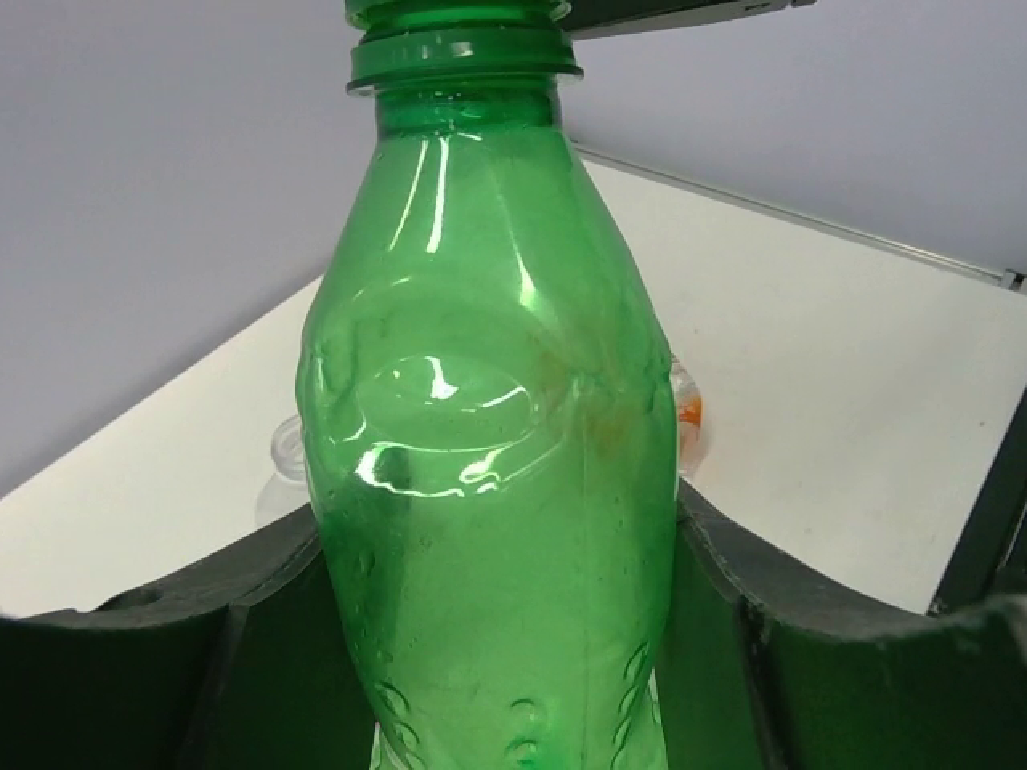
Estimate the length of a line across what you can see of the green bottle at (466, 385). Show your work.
True size ≈ 5.0 cm
Opposite edges: (299, 385), (669, 385)
Apparent size = 669 - 299 = 370 px
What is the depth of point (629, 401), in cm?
9.2
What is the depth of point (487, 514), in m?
0.09
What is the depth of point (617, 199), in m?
0.87
